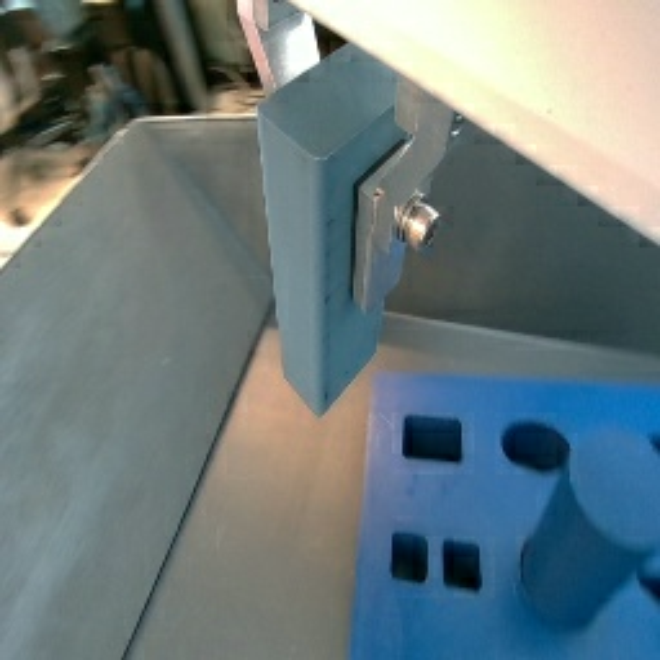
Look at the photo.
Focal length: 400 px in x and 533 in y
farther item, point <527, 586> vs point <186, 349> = point <186, 349>
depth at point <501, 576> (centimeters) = 24.6
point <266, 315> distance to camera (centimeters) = 45.9
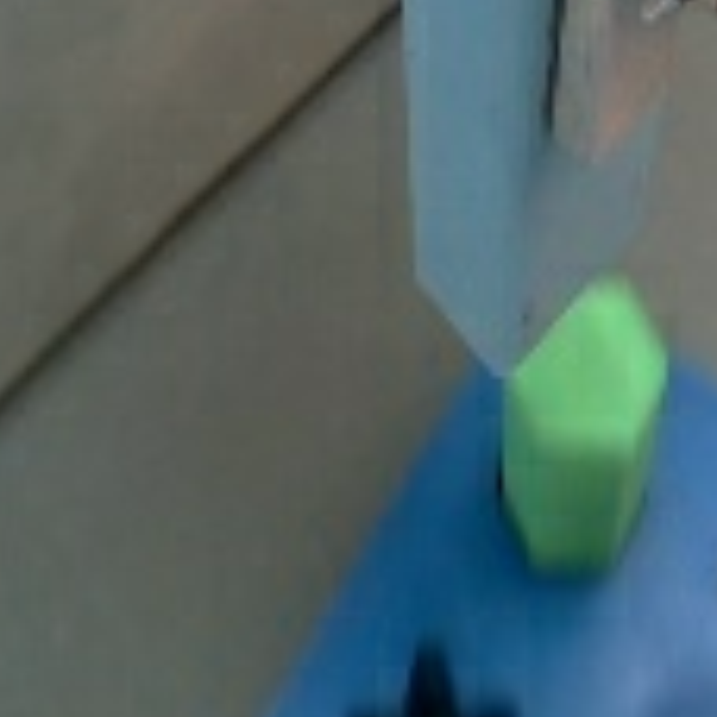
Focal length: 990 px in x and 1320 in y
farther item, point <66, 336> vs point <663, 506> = point <66, 336>
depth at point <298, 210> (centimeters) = 40.6
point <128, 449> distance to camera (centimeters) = 36.9
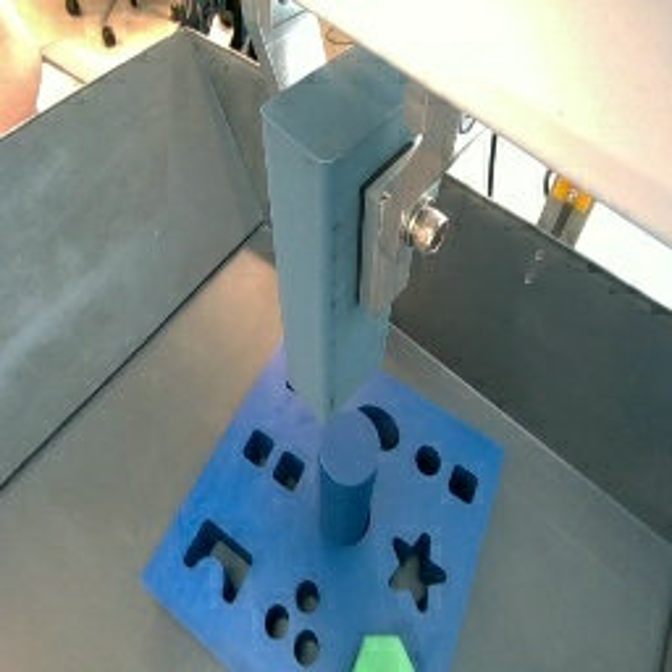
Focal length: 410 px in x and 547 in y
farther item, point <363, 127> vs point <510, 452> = point <510, 452>
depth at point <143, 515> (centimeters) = 39.3
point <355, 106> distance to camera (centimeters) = 11.1
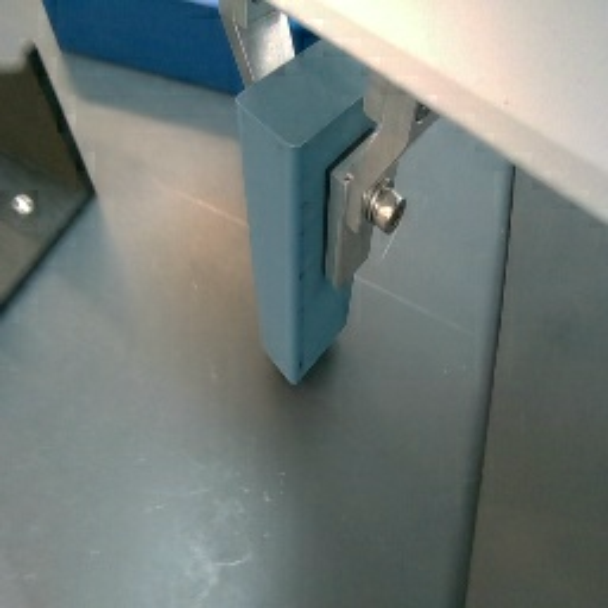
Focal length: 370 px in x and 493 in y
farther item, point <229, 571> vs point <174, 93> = point <174, 93>
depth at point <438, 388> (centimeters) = 19.3
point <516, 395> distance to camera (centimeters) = 17.5
